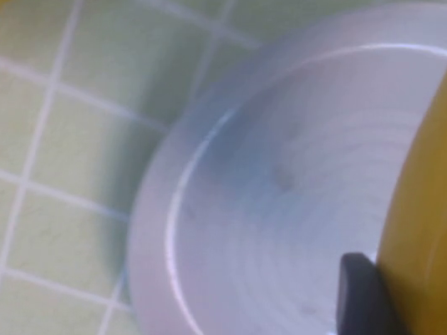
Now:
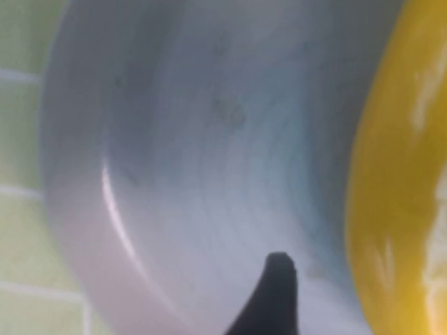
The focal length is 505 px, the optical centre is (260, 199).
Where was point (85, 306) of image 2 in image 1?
[109, 310]
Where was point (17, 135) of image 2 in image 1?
[105, 158]
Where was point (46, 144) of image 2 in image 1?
[130, 171]
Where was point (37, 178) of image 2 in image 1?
[109, 196]
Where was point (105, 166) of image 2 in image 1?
[177, 198]
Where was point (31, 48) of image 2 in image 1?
[146, 95]
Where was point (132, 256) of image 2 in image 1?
[173, 275]
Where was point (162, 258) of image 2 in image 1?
[196, 281]
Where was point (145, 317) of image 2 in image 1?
[164, 327]
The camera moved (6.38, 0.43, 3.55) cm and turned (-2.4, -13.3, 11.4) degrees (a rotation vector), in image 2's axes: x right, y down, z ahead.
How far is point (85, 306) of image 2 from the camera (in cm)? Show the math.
Same point in image 1: (109, 310)
Lens distortion: small
Without the rotation = (109, 310) rotated by (2.4, 13.3, -11.4) degrees = (252, 300)
Parallax in x = 252 - 85 = 167 px
Pixels from centre = 252 - 260 = -8 px
Depth = (focal length · move right - pixels from centre · move ahead) / parallax = (505 · 6.38 - (-8) · 3.55) / 167 = (3221.9 - (-28.4)) / 167 = 3250.3 / 167 = 19.5 cm
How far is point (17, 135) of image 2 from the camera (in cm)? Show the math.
Same point in image 1: (105, 158)
Lens distortion: small
Without the rotation = (105, 158) rotated by (2.4, 13.3, -11.4) degrees = (219, 158)
Parallax in x = 219 - 17 = 202 px
Pixels from centre = 219 - 260 = -41 px
Depth = (focal length · move right - pixels from centre · move ahead) / parallax = (505 · 6.38 - (-41) · 3.55) / 202 = (3221.9 - (-145.55)) / 202 = 3367.45 / 202 = 16.7 cm
